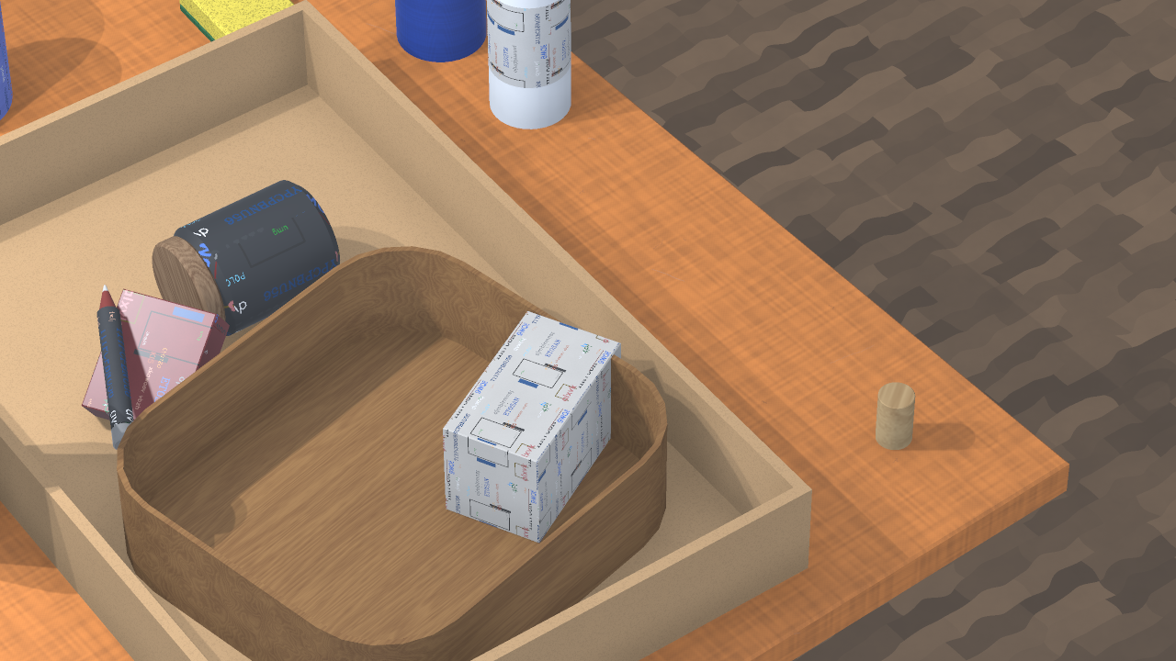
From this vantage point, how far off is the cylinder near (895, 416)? 276 cm
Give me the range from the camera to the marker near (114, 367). 274 cm
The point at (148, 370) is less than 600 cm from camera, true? Yes
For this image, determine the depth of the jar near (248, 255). 281 cm
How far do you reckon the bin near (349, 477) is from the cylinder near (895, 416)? 37 cm
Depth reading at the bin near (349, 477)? 275 cm
